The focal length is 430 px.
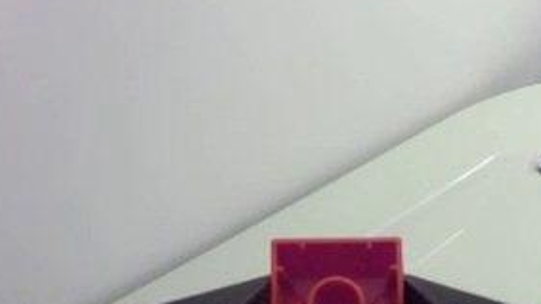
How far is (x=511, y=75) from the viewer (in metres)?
0.782

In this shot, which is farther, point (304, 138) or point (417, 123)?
point (417, 123)

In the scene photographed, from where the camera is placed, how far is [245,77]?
0.558 meters

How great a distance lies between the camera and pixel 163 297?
54.3 cm

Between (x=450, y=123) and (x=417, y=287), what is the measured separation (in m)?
0.685

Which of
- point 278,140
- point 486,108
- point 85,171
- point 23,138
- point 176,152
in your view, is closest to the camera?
point 23,138

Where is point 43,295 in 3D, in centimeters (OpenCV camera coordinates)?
(-32.6, 19.3, 52.6)

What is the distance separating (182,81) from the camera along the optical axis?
523 mm

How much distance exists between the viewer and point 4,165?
1.496 ft

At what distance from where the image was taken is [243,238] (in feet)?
1.981

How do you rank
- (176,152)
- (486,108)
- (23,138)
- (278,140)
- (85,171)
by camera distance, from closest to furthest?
(23,138) → (85,171) → (176,152) → (278,140) → (486,108)

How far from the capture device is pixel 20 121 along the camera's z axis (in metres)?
0.450

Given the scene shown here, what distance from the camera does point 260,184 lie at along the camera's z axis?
62.1 cm

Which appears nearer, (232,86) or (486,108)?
(232,86)

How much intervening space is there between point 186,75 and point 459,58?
478 millimetres

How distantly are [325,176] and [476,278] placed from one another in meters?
0.370

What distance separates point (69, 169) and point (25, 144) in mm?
65

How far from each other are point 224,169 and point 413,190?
0.263 meters

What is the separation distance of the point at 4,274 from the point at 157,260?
8.85 inches

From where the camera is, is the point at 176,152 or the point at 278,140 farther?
the point at 278,140

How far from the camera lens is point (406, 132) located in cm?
70.8

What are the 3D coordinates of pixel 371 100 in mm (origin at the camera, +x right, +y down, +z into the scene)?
(155, -81, 654)

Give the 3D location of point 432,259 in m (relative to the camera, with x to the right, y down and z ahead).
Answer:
(0.115, 0.077, 0.287)
